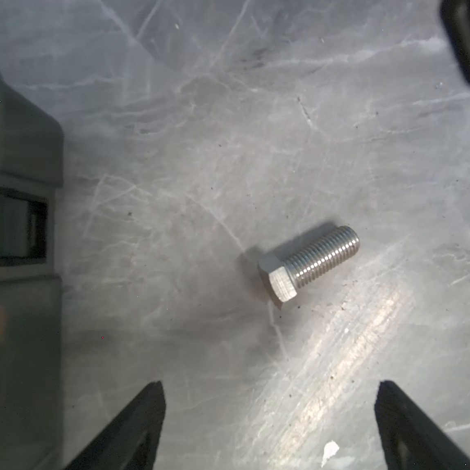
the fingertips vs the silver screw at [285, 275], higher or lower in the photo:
lower
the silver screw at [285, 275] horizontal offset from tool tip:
right: 0.3 inches
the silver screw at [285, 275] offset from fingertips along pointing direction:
1.7 inches
